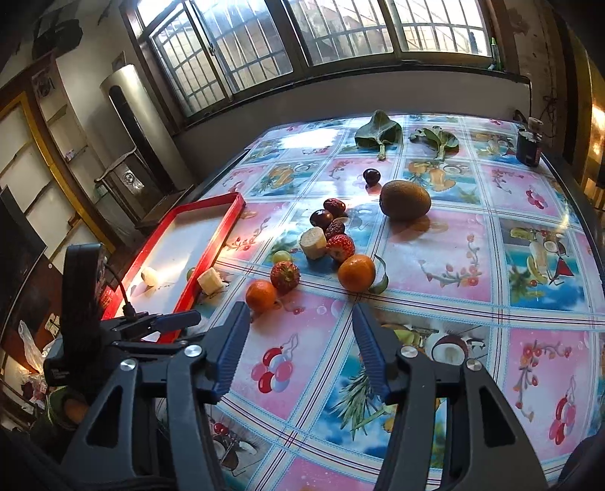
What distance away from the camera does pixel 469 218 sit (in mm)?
225

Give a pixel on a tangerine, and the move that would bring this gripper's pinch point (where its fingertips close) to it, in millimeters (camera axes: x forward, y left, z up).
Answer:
[261, 295], offset (90, 38, -8)

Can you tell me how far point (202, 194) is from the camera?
535 millimetres

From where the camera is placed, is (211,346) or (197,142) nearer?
(211,346)

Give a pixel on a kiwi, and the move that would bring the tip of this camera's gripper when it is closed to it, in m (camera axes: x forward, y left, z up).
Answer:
[405,199], offset (0.108, -0.117, 0.091)

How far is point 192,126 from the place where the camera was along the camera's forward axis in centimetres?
161.9

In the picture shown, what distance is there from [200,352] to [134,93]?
210.9 cm

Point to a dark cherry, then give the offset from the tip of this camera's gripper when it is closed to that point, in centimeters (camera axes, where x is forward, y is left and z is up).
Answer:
(371,175), offset (18.7, -10.3, 14.4)

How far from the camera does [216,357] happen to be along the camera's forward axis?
0.073m

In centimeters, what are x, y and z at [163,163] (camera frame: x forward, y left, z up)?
(159.4, 113.1, 70.6)

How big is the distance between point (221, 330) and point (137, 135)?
2.043 meters

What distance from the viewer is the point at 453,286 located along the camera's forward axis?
0.596 ft

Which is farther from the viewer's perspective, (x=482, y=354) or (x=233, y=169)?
(x=233, y=169)

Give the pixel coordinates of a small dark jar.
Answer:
(528, 147)

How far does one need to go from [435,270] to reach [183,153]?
2258mm

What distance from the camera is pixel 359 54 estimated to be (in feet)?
3.311

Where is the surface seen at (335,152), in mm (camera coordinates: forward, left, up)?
(456, -74, 204)

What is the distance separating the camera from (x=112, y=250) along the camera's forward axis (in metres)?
1.580

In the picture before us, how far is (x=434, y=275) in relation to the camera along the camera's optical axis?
19.7 cm

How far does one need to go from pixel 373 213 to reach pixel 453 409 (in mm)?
255

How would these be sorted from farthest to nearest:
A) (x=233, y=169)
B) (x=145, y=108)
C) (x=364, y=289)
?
(x=145, y=108) → (x=233, y=169) → (x=364, y=289)
